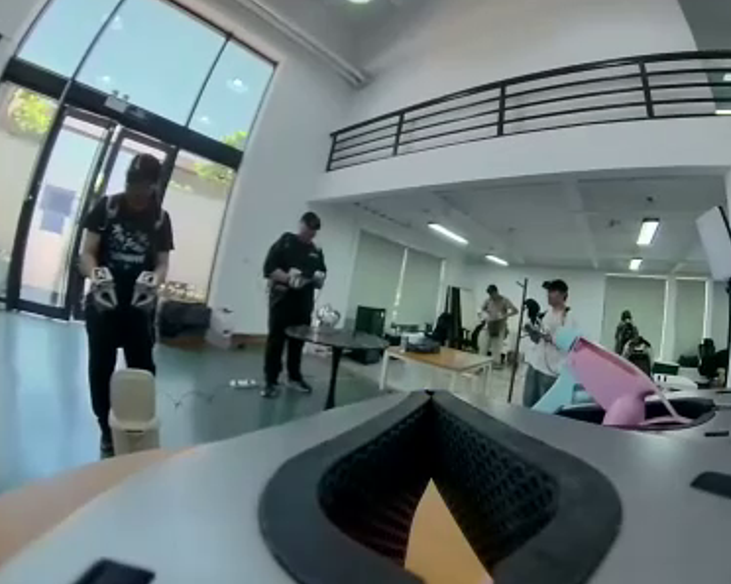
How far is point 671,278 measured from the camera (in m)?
3.644

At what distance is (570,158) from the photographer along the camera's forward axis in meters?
1.710

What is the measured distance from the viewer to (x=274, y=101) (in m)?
3.425

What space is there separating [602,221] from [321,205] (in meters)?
3.751

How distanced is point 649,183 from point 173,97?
502.1cm

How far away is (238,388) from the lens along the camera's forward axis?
2479mm

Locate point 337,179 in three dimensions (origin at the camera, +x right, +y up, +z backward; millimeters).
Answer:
(-403, 1432, -3698)

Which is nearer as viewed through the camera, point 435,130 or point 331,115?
point 435,130

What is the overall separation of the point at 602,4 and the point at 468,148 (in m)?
2.108

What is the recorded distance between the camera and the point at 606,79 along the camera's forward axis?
1.527 metres

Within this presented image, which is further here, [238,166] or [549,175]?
[238,166]

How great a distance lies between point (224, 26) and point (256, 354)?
4098mm

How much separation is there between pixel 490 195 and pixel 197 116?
11.719 ft

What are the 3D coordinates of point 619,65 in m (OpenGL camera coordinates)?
(2.009, 1.823, -1.411)

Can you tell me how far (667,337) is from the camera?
370.7 cm

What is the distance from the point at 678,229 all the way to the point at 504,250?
2.863 meters

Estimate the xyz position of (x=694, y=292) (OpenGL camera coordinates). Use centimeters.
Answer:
(582.9, -25.4, -338.0)

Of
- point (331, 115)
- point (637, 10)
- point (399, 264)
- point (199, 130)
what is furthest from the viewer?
point (399, 264)

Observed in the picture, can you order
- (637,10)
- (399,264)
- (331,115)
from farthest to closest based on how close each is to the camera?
(399,264) → (331,115) → (637,10)

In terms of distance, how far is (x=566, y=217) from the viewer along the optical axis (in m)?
2.903

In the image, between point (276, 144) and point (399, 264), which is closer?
point (276, 144)

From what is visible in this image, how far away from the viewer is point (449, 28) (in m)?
2.697

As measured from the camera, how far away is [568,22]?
1712 millimetres
